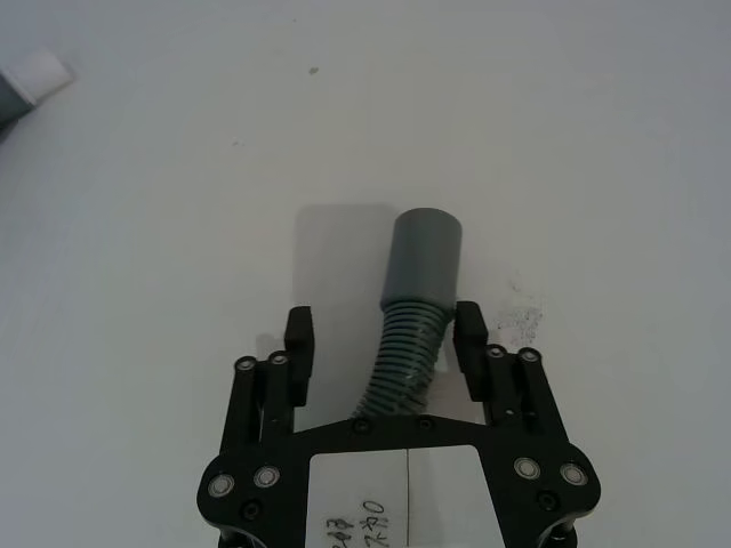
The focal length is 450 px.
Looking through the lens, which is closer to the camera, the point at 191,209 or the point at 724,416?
the point at 724,416

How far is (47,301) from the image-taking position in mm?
233

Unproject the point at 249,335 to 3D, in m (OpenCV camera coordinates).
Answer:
(-0.052, 0.028, 0.206)

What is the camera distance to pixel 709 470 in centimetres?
16.3

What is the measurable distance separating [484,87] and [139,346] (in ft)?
0.690

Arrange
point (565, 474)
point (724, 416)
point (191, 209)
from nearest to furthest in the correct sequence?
1. point (565, 474)
2. point (724, 416)
3. point (191, 209)

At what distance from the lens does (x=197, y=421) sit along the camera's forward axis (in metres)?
0.200

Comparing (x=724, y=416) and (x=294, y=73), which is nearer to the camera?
(x=724, y=416)

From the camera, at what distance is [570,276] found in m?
0.190

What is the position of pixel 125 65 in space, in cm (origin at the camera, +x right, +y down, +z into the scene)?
(-14.4, -12.6, 26.9)

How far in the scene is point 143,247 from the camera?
0.229 metres

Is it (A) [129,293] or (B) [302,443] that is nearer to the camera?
(B) [302,443]

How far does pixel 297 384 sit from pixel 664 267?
0.156 meters

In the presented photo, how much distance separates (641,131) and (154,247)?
0.238m

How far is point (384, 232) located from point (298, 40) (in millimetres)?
128

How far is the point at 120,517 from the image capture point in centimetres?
19.0

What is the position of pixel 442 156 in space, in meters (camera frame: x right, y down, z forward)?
(0.038, -0.056, 0.215)

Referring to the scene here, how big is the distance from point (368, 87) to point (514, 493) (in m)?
0.200

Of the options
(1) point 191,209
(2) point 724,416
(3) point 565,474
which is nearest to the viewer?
(3) point 565,474

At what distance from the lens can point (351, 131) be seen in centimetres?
22.8

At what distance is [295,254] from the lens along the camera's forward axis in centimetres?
21.3

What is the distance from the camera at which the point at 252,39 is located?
0.845ft

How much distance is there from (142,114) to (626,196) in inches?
9.99
